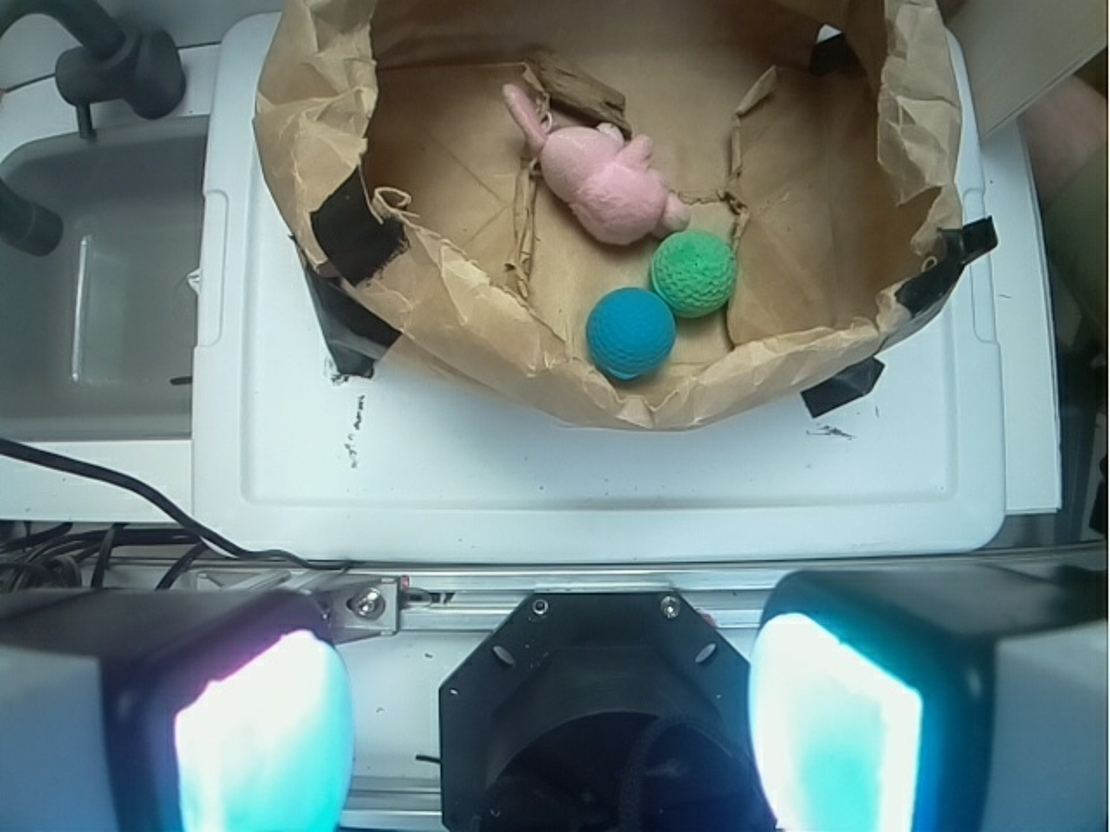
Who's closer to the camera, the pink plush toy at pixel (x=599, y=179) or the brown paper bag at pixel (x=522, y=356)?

The brown paper bag.

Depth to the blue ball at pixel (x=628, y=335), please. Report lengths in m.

~0.254 m.

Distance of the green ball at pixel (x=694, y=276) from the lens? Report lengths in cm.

~25.2 cm.

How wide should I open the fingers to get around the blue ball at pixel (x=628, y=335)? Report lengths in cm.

~4.0 cm.

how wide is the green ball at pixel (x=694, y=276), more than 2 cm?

Yes.

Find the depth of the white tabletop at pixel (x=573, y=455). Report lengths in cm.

~28.2 cm.

